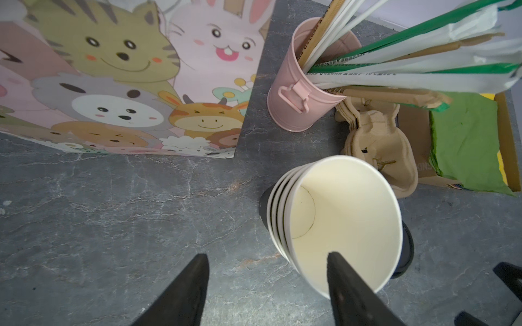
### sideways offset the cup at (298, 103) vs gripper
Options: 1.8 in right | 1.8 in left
1.8 in right

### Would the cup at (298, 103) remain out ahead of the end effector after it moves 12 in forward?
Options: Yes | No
No

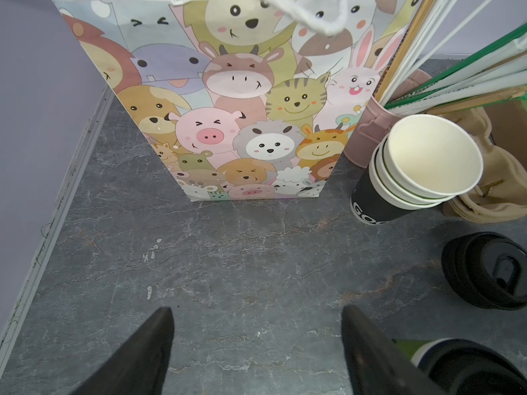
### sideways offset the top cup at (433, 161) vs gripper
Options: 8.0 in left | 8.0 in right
8.0 in right

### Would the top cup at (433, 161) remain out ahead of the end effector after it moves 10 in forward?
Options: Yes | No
No

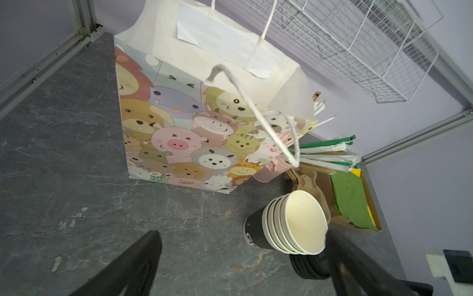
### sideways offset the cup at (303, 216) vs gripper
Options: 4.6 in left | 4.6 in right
4.6 in right

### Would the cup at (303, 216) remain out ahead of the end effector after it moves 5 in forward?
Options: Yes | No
Yes

